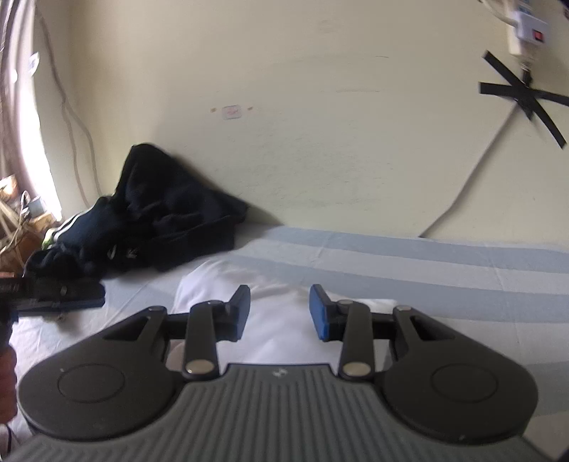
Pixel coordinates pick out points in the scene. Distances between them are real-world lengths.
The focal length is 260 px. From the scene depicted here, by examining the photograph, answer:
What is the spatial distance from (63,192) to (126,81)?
0.386m

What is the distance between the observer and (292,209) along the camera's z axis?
463mm

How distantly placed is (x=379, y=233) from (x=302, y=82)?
27.7 cm

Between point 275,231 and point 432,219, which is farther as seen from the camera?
point 275,231

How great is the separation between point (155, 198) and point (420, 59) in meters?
0.489

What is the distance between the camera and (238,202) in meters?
0.468

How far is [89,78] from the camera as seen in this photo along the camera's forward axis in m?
0.483

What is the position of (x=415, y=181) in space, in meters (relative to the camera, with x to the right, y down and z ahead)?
(0.199, -0.083, 0.358)

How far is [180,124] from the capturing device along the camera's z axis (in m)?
0.471

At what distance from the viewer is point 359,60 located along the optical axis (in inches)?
12.55

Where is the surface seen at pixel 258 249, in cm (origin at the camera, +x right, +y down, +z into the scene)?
(-4.2, 2.1, 40.7)

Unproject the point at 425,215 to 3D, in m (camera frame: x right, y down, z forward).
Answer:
(0.221, -0.033, 0.369)

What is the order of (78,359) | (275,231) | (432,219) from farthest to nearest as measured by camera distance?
1. (275,231)
2. (432,219)
3. (78,359)

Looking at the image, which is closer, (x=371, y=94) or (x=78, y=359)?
(x=78, y=359)

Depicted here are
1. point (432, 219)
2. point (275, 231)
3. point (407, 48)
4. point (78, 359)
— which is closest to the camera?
point (78, 359)

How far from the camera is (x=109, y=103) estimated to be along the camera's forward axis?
494 mm

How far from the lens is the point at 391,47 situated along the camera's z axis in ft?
0.950

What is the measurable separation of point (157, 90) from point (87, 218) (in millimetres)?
309

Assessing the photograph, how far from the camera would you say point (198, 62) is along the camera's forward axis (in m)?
0.399

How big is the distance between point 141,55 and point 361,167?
0.528m

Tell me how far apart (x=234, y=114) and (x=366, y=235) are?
0.313 meters

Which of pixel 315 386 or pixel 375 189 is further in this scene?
pixel 375 189

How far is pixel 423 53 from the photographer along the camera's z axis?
10.79 inches
